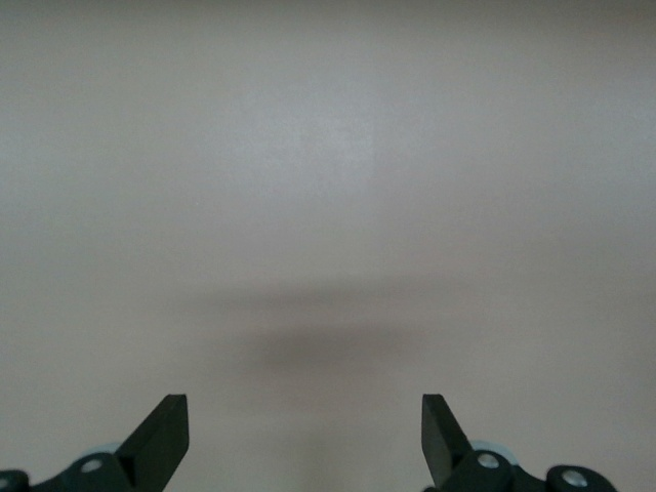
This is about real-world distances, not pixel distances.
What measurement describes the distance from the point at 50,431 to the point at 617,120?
101.1 centimetres

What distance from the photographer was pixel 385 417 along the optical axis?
646mm

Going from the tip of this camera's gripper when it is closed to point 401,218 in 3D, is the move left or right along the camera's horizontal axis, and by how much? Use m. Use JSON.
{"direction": "right", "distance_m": 0.117}

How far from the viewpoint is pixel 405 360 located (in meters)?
0.634

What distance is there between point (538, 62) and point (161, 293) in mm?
665

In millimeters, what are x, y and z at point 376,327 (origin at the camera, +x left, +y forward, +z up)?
(-72, 626, -121)

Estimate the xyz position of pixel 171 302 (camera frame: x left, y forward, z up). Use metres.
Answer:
(0.248, 0.615, -0.081)

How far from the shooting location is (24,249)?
0.600 m

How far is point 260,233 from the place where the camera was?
1.981 feet

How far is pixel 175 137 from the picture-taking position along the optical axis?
22.96 inches

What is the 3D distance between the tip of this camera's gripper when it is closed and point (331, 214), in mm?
453

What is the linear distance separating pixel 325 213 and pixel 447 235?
190mm

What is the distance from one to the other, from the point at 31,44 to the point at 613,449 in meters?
1.102

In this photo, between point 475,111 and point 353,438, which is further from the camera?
point 353,438

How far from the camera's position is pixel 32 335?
617 mm

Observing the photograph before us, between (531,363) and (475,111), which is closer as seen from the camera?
(475,111)

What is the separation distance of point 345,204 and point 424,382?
1.029 ft

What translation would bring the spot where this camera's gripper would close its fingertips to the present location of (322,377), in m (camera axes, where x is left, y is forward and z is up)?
(0.004, 0.471, -0.141)

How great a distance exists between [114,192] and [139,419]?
365 mm

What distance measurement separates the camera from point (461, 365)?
0.637 metres

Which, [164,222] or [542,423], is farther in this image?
[542,423]

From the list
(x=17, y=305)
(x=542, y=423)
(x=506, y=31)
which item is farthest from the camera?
(x=542, y=423)

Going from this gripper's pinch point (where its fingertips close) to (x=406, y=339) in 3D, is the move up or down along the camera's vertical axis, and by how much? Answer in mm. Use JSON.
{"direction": "down", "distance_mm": 79}

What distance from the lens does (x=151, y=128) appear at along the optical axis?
0.581 metres

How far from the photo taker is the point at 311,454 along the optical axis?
65.2 centimetres

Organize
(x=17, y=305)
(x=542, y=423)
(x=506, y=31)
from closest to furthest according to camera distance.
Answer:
(x=506, y=31) < (x=17, y=305) < (x=542, y=423)

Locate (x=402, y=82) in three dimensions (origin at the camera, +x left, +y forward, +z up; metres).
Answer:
(-0.104, 0.579, 0.246)
